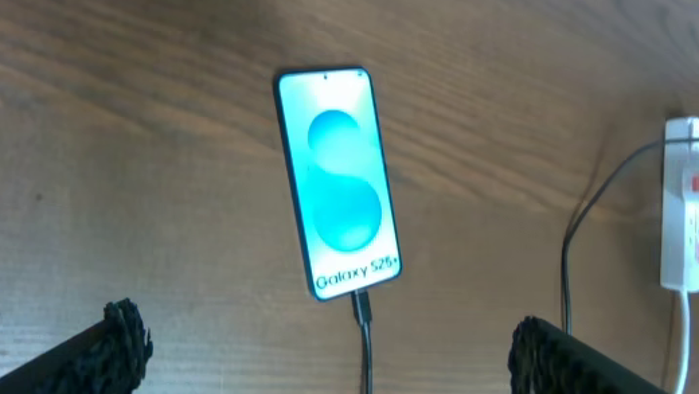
Point column 301, row 373 is more remote from the camera than point column 118, row 47 by 2 inches.
Between point column 437, row 11 and point column 338, row 381, the lens is nearest to point column 338, row 381.
In this photo, of point column 637, row 61 and point column 219, row 336, the more distant one is point column 637, row 61.
